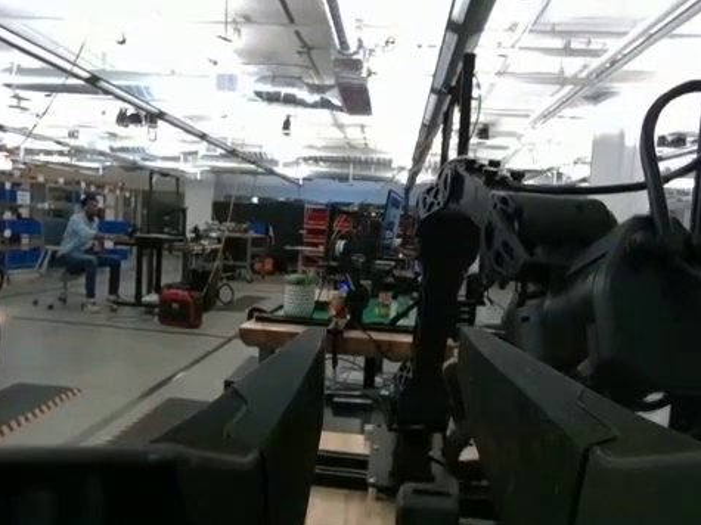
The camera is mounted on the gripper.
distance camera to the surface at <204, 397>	3.47 m.
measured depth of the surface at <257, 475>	0.05 m.
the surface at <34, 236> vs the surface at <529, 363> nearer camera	The surface at <529, 363>.
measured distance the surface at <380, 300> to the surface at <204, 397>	1.98 m.
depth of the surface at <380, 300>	2.12 m.
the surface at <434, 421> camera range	0.65 m.
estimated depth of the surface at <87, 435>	2.75 m.
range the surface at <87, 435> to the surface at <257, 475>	3.24 m.
